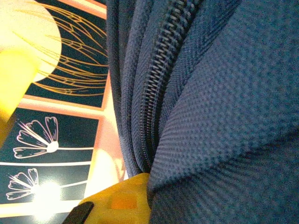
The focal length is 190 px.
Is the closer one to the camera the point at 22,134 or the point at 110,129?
the point at 22,134

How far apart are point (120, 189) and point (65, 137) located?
0.622m

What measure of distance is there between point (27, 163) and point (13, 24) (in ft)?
1.379

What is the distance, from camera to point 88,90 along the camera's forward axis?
25.22 inches

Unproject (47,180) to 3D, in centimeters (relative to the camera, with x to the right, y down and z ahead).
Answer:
(-34.2, 22.2, 61.6)

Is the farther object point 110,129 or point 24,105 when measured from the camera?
point 110,129

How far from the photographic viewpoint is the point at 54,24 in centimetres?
57.3

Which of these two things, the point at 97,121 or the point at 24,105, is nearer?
the point at 24,105

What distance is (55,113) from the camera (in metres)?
0.604

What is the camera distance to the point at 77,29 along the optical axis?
1.973ft

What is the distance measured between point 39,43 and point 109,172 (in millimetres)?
500

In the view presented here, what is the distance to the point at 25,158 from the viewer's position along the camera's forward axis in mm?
580

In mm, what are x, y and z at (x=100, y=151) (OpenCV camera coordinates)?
(-179, 139, 685)

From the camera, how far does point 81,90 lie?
2.072 feet

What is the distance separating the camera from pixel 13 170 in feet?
1.866

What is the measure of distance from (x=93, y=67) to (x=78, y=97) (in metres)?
0.119

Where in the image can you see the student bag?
[224, 117]

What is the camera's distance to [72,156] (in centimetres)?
64.3
